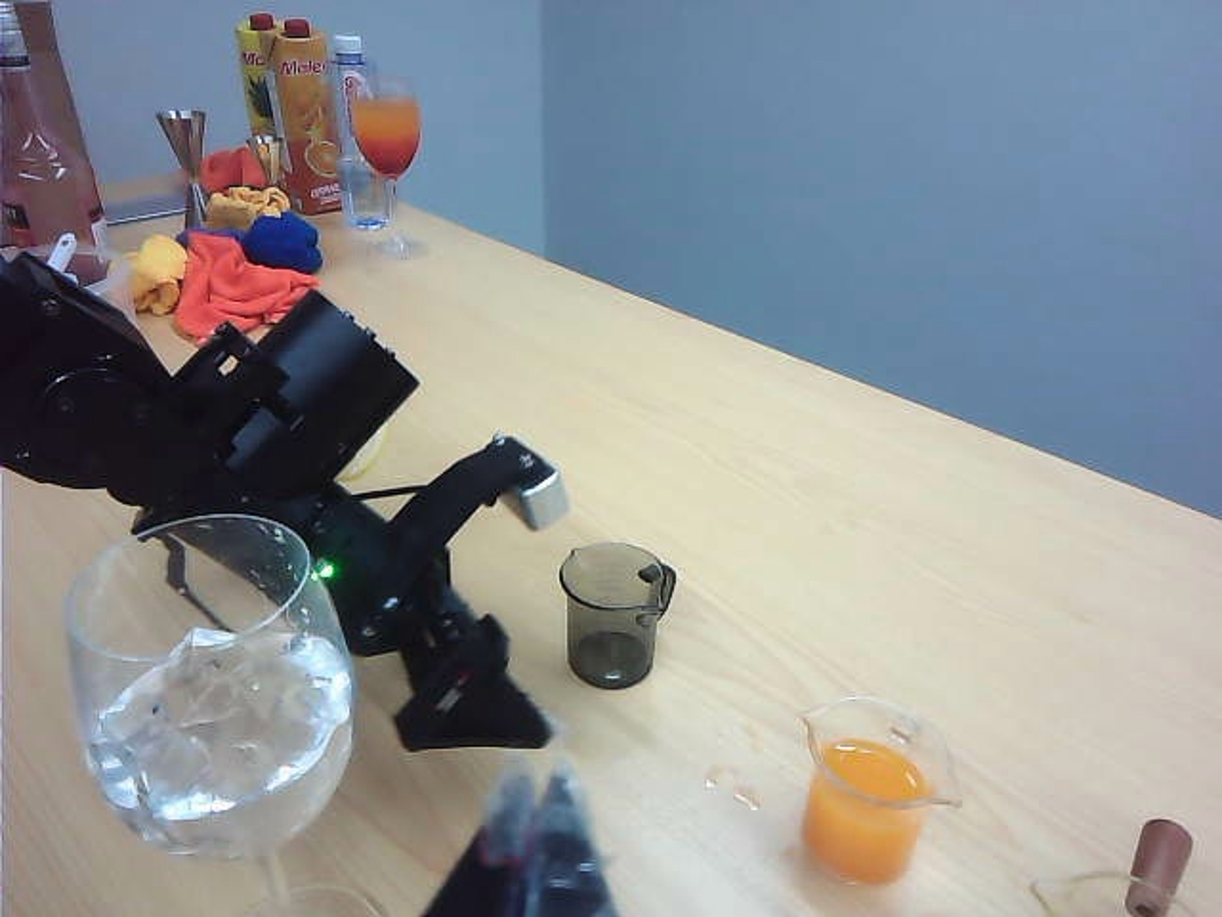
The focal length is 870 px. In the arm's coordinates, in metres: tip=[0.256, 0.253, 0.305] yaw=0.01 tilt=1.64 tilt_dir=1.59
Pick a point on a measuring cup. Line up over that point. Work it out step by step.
Measuring cup: pixel (617, 587)
Where the gripper would land: below the image
Error right in the image ≈ 0.009 m
Error up in the image ≈ 0.332 m
Image right, in the arm's axes = (cos(yaw), sin(yaw)) = (cos(0.01), sin(0.01)) = (1.000, 0.010)
Image up, in the arm's axes = (-sin(yaw), cos(yaw)) = (-0.010, 1.000)
Move = error right × image right + error up × image up = 0.009 × (1.000, 0.010) + 0.332 × (-0.010, 1.000) = (0.006, 0.332) m
New position = tip + move = (0.256, 0.253) + (0.006, 0.332) = (0.262, 0.585) m
Distance to move = √(0.006² + 0.332²) = 0.332 m
Lined up before moving (within 0.02 m)? 0.332 ≥ 0.02, so no
